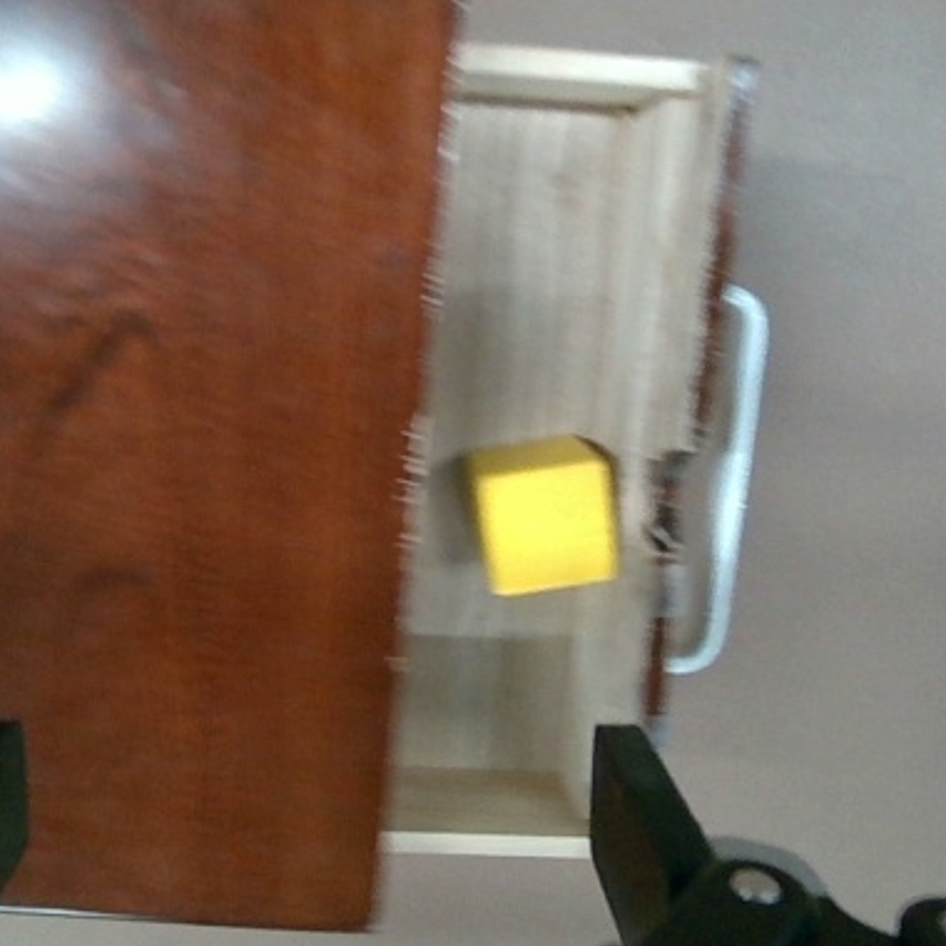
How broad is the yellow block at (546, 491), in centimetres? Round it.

roughly 5 cm

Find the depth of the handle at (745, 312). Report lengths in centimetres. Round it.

roughly 53 cm

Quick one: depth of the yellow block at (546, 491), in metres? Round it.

roughly 0.39 m

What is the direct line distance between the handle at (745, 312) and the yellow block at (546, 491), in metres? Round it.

roughly 0.22 m

